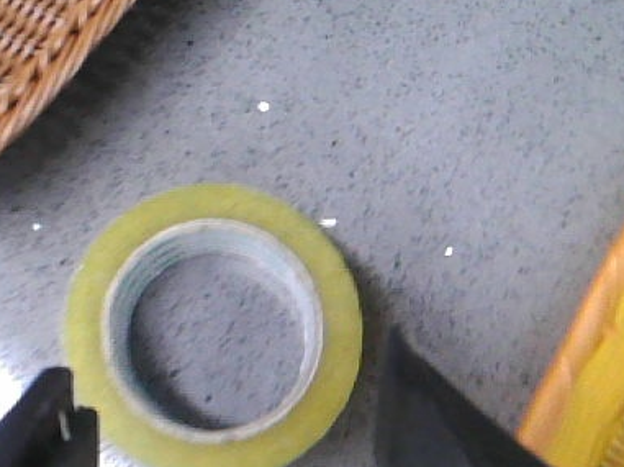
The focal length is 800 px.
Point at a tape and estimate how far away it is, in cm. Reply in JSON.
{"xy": [197, 218], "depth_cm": 30.7}
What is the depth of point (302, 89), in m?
0.371
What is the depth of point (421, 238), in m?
0.350
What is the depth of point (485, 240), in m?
0.349
